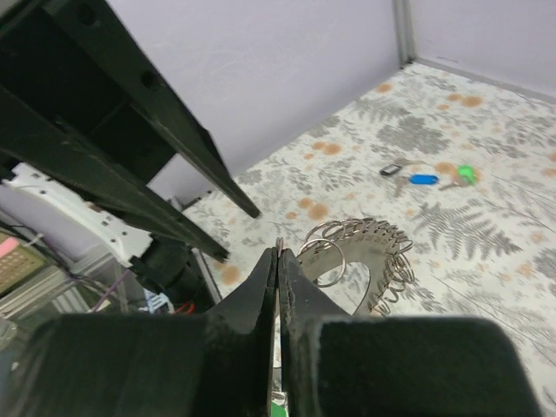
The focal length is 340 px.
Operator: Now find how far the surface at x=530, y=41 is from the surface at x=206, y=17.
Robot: approximately 61.9 centimeters
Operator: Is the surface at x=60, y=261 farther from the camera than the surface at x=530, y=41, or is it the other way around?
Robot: the surface at x=60, y=261
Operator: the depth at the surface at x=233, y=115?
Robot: approximately 80.5 centimeters
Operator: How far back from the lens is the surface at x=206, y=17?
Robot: approximately 66.8 centimeters
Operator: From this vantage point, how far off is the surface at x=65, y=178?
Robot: approximately 14.4 centimeters
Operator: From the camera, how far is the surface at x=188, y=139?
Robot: approximately 16.1 centimeters
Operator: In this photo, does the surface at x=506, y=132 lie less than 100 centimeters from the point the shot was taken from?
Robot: yes
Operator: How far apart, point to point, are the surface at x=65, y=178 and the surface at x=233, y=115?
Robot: approximately 69.6 centimeters
